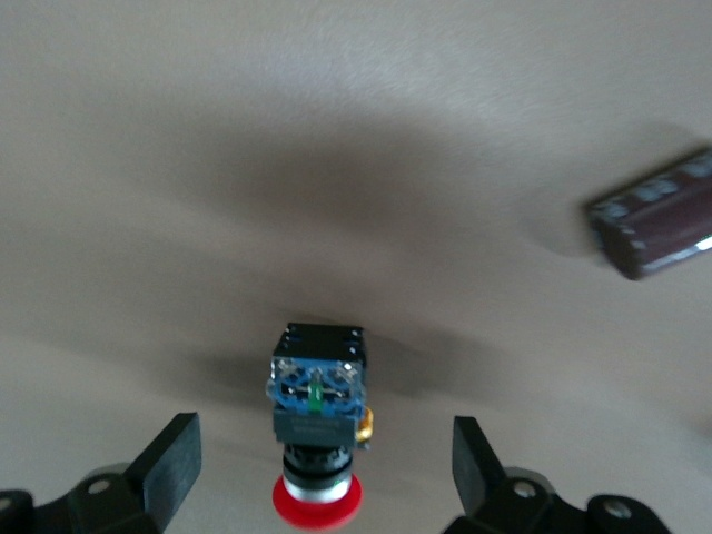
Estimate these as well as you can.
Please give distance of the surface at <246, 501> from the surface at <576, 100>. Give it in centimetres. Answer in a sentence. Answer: It's about 22.7 centimetres.
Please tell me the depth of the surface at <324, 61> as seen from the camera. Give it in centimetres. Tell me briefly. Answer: Close to 14.6 centimetres.
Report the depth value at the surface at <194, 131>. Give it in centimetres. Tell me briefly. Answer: Estimated at 15.5 centimetres.
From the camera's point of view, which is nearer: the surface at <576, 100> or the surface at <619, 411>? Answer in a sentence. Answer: The surface at <576, 100> is nearer the lens.
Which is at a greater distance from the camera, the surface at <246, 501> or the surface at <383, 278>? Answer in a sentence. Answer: It's the surface at <246, 501>.
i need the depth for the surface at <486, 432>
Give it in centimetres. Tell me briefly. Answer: Roughly 19.4 centimetres.
